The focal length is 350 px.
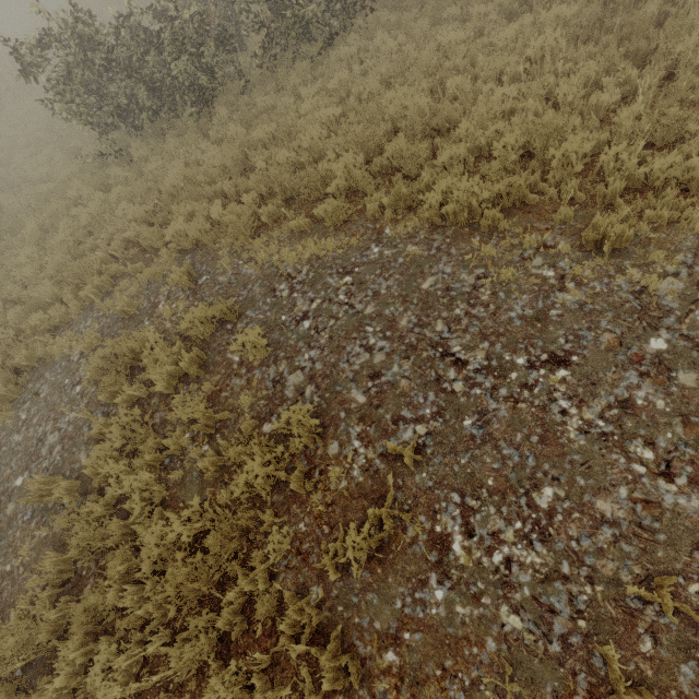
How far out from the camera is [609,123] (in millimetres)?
5820

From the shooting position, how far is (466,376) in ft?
14.8

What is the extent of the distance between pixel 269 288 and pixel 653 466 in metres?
5.97

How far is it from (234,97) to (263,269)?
740cm

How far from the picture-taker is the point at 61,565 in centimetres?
491

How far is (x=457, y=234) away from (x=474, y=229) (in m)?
0.27

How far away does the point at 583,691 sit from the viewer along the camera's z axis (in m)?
2.89

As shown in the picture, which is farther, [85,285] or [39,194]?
[39,194]

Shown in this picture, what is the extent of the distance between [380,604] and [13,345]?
9654mm

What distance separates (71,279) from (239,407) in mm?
6465

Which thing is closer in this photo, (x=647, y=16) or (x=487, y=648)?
(x=487, y=648)

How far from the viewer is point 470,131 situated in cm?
628

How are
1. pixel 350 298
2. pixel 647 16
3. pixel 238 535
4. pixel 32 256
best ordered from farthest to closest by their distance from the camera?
pixel 32 256
pixel 647 16
pixel 350 298
pixel 238 535

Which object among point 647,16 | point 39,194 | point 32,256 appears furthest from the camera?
point 39,194

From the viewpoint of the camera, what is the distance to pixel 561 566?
10.9 ft

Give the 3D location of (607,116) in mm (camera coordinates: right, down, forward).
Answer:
(4374, -3948, 5918)

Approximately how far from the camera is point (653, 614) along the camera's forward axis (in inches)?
117

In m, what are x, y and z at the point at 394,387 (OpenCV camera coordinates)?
(0.62, 0.52, 4.78)

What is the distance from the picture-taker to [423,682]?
3.24 m

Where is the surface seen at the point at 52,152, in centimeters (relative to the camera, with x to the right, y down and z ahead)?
(-1191, -792, 1404)

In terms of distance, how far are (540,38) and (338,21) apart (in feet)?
21.5

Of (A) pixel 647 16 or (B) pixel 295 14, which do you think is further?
(B) pixel 295 14

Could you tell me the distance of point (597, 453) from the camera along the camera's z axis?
366cm
